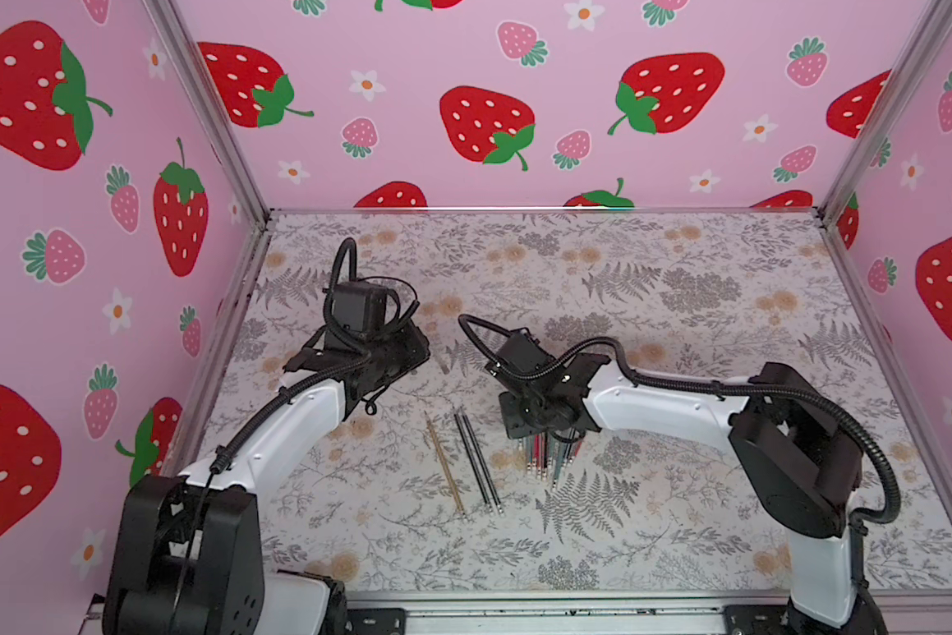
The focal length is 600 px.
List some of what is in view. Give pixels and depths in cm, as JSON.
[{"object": "yellow pencil", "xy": [456, 494], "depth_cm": 87.4}]
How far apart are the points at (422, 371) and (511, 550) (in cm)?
31.9
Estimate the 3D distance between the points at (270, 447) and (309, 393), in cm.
8.0
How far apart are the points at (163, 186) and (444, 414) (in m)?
0.575
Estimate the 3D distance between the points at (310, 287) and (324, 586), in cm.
59.1
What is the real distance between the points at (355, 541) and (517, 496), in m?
0.234
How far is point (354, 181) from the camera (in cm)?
121.3
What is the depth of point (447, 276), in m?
1.142
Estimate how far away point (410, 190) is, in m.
1.240
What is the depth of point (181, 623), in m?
0.423
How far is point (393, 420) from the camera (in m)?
0.951
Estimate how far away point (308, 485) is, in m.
0.889
